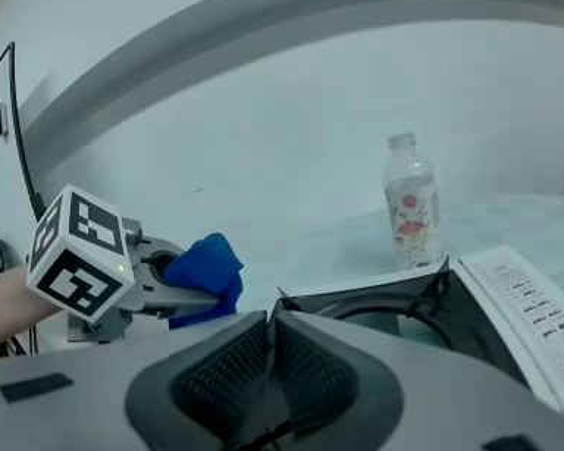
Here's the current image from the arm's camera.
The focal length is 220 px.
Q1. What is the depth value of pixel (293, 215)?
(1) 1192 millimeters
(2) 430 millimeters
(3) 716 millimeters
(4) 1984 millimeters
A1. 3

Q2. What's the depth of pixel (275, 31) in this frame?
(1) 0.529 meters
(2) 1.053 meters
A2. 1

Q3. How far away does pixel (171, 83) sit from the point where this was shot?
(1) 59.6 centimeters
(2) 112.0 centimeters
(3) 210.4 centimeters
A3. 1

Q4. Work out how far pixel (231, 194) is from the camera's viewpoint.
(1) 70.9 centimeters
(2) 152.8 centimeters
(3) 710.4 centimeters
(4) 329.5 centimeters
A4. 1

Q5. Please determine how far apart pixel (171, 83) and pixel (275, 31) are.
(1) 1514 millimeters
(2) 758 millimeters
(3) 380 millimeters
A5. 3

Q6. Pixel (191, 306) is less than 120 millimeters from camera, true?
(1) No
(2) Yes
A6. 1

